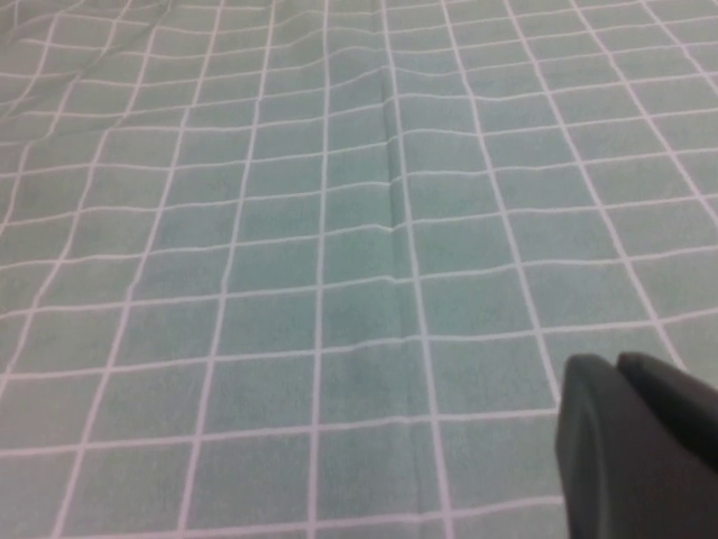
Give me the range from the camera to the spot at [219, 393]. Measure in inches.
11.1 in

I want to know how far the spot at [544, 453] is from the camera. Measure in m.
0.243 m

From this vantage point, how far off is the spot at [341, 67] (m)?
0.467 m

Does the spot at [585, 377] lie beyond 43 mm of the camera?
yes

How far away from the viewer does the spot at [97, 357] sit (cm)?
30.4 cm

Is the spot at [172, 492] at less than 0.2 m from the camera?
no

